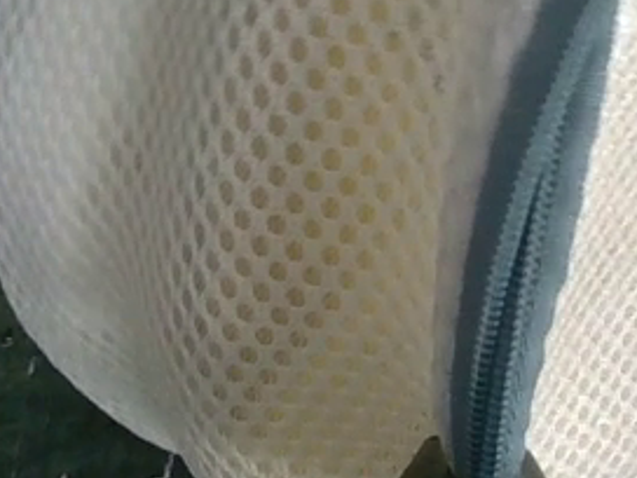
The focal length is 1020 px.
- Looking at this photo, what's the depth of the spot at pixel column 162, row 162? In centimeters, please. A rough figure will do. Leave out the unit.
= 14
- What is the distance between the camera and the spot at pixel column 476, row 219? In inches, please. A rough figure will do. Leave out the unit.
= 4
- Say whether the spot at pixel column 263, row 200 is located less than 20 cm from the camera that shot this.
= Yes.
